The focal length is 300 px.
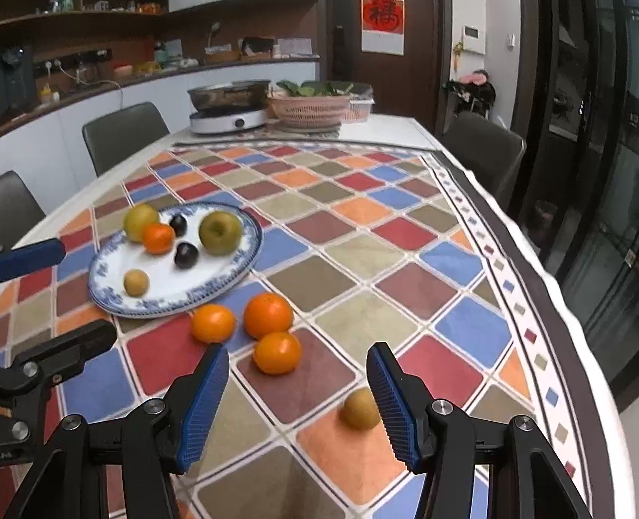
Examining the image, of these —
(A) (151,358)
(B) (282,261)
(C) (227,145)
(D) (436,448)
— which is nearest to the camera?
(D) (436,448)

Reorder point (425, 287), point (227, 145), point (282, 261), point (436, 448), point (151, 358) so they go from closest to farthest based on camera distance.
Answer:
point (436, 448)
point (151, 358)
point (425, 287)
point (282, 261)
point (227, 145)

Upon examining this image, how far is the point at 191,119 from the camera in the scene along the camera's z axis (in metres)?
0.764

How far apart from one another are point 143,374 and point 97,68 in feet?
6.081

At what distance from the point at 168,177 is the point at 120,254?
0.272m

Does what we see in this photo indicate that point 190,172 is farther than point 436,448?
Yes

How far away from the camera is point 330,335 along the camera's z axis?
0.241 meters

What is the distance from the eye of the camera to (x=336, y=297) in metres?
0.277

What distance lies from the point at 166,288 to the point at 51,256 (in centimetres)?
14.9

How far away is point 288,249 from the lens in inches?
13.18

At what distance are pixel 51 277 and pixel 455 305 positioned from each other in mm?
491

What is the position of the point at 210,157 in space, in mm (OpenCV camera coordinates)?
(-239, -229, 613)

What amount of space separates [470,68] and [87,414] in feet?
8.349

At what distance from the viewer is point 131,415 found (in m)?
0.064

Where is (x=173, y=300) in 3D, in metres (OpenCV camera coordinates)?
(-0.132, 0.037, 0.249)

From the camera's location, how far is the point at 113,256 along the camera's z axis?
0.308 metres

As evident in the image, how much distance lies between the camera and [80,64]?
0.990 m

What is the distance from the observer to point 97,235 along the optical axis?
1.183 feet

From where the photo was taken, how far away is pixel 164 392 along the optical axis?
7.36 inches

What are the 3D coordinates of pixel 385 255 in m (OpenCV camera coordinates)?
(0.074, -0.005, 0.332)

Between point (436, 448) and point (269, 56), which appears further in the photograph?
point (269, 56)

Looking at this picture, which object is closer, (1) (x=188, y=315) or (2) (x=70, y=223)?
(1) (x=188, y=315)

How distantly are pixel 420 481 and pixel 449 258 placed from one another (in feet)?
0.822
